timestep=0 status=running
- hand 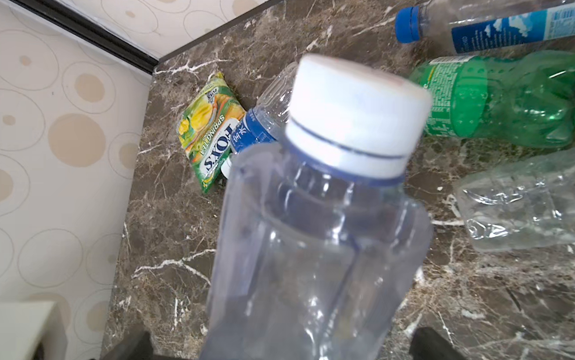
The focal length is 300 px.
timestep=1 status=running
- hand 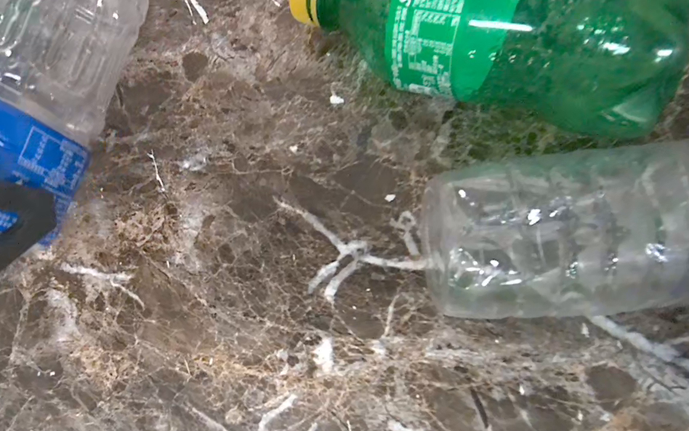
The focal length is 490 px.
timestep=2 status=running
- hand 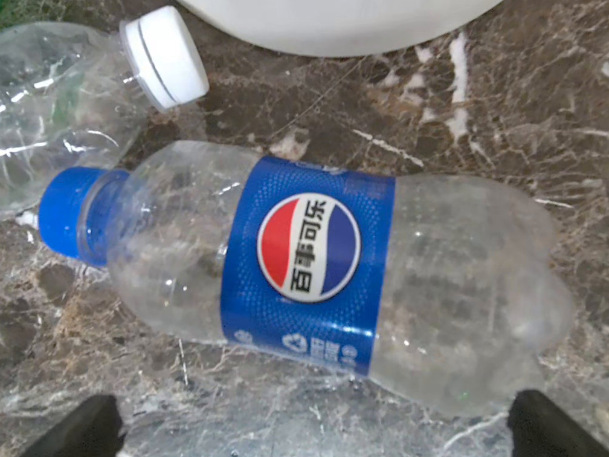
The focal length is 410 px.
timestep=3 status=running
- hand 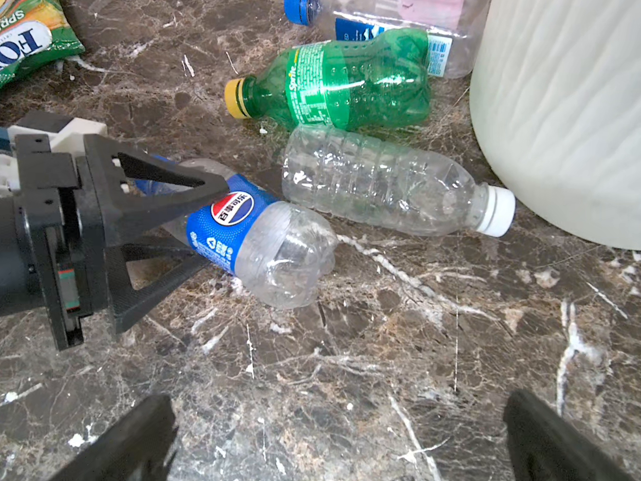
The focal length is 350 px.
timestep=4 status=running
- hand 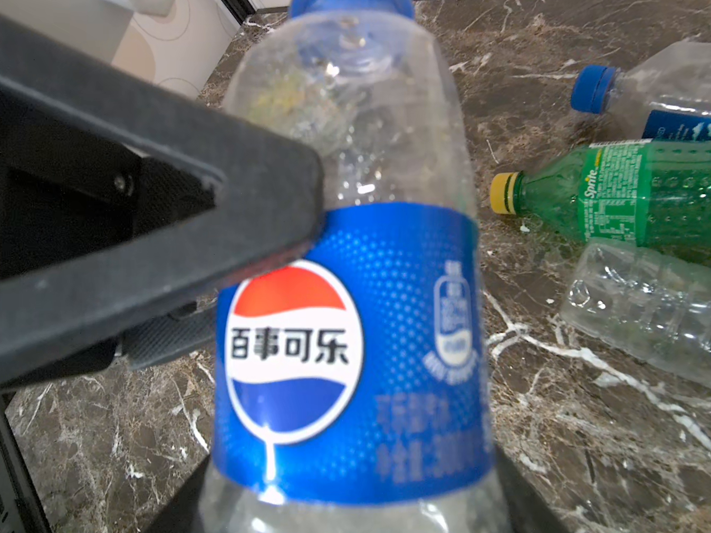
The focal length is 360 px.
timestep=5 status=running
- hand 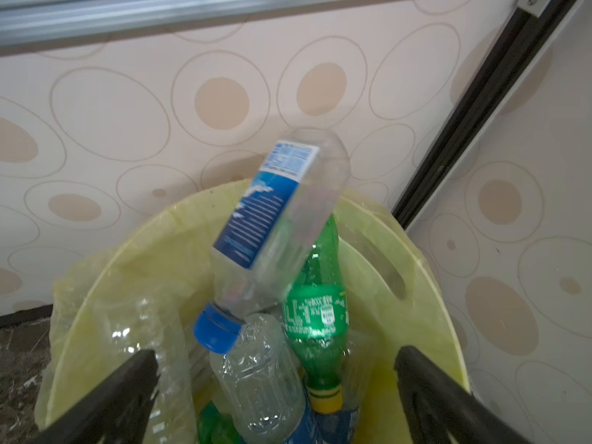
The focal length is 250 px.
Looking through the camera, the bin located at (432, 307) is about 0.188 meters away.
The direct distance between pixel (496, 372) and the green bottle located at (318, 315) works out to 0.389 meters.
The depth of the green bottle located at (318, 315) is 0.206 meters.
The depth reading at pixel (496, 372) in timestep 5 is 0.414 meters.
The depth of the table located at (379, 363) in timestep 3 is 0.241 meters.
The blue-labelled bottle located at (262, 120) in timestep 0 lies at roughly 0.348 meters from the camera.
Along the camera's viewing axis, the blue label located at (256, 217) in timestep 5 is 0.171 meters out.
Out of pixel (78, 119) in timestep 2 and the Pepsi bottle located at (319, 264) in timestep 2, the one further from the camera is pixel (78, 119) in timestep 2.
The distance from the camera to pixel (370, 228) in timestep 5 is 0.226 meters.
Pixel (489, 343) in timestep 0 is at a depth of 0.235 meters.
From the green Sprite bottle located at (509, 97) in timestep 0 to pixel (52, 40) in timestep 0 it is 0.759 meters.
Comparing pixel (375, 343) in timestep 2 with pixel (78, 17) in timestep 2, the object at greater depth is pixel (78, 17) in timestep 2.
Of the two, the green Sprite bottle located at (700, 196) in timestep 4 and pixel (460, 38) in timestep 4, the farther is pixel (460, 38) in timestep 4.
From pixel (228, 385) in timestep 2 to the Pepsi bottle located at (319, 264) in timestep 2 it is 0.087 meters.
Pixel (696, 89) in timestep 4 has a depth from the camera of 0.209 meters.
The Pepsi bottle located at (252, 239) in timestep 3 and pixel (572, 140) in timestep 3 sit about 0.179 meters from each other.
